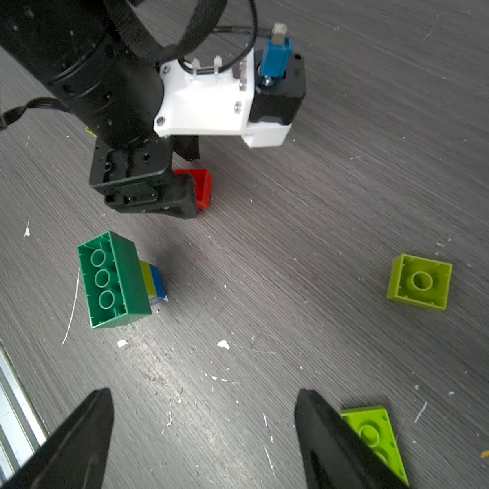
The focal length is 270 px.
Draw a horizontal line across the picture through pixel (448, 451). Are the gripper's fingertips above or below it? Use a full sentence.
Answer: The gripper's fingertips appear above pixel (448, 451) in the picture.
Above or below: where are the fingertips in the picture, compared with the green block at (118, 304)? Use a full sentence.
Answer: In the picture, the fingertips are below the green block at (118, 304).
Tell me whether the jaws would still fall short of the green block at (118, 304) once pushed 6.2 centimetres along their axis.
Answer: yes
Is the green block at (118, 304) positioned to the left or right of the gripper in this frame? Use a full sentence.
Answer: To grasp the green block at (118, 304), the jaws have to slide left.
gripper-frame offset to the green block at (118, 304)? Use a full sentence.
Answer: It's 7.1 centimetres left, 4.1 centimetres down and 10.4 centimetres forward in the gripper's frame.
